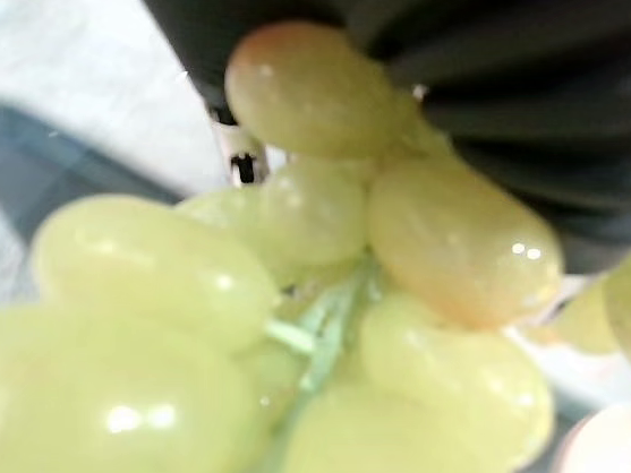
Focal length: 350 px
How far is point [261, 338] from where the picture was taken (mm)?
Approximately 74 mm.

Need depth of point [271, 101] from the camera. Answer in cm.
Maybe 6.8 cm.

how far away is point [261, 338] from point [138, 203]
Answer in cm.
Around 3.6 cm, point to point.

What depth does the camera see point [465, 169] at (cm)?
6.4 cm or so.

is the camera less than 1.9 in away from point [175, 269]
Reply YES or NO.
NO.

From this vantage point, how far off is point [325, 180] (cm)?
Approximately 7.6 cm.

